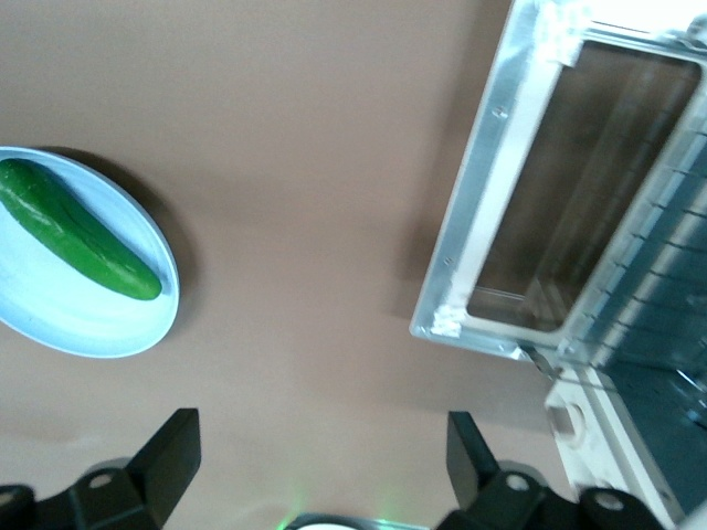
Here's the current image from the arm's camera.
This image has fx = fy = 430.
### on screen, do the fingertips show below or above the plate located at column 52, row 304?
below

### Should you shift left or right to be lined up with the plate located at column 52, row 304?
left

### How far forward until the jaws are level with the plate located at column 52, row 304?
285 millimeters

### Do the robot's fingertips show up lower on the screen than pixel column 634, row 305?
yes

